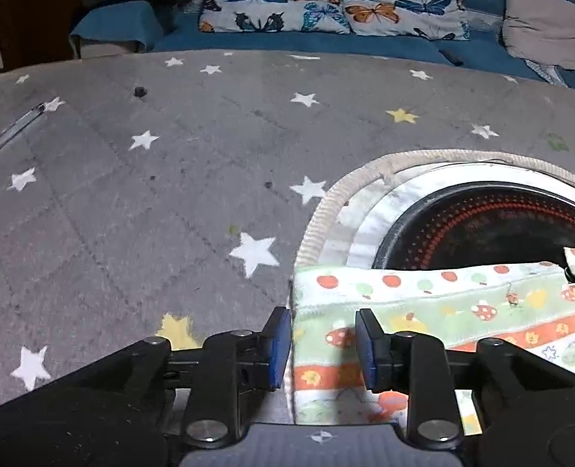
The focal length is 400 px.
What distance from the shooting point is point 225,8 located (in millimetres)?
1378

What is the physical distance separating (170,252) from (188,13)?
1560 millimetres

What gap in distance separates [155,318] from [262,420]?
68 mm

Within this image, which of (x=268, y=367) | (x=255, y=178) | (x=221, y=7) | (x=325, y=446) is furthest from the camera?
(x=221, y=7)

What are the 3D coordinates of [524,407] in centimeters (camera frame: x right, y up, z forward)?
(4.4, -3.3, 5.9)

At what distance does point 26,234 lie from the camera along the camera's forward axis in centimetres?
20.7

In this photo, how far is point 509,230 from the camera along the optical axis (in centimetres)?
22.7

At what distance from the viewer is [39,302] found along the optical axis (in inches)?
6.90

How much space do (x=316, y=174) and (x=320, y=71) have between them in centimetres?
17.1

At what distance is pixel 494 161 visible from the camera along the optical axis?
277 mm

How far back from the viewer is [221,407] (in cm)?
7.0

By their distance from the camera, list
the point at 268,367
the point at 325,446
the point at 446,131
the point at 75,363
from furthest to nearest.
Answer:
the point at 446,131
the point at 75,363
the point at 268,367
the point at 325,446

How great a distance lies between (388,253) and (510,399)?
0.150m

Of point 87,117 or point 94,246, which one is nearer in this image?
point 94,246

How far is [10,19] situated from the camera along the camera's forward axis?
161.0 cm

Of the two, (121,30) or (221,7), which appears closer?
(121,30)

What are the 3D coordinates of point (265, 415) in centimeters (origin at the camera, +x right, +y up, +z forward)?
(-1.0, -7.2, 14.6)

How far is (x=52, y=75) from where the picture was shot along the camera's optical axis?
0.374m

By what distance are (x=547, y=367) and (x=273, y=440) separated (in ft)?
0.210

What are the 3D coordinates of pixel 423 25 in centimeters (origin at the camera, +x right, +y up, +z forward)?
(56.7, 89.5, 145.8)

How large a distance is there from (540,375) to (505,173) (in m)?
0.236

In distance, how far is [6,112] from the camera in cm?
31.7
